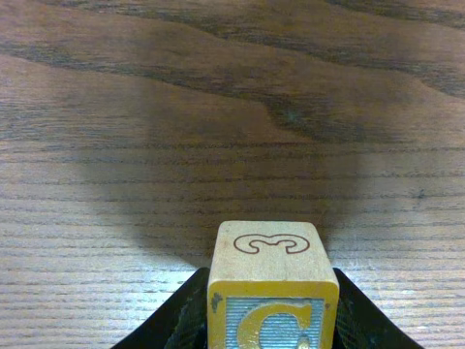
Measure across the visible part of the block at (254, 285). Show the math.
Physical span ~ 2.9 cm
Edges: (208, 285), (338, 285)
Span in the image = 338 - 208 = 130 px
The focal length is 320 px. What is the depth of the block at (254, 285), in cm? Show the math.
Distance from the camera = focal length * physical span / span in the image = 320 * 2.9 / 130 = 7.1 cm
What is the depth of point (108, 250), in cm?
9.8
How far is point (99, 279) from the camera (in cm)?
10.1
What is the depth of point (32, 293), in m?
0.101
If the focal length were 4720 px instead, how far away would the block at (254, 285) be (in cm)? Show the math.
Distance from the camera = focal length * physical span / span in the image = 4720 * 2.9 / 130 = 105.3 cm
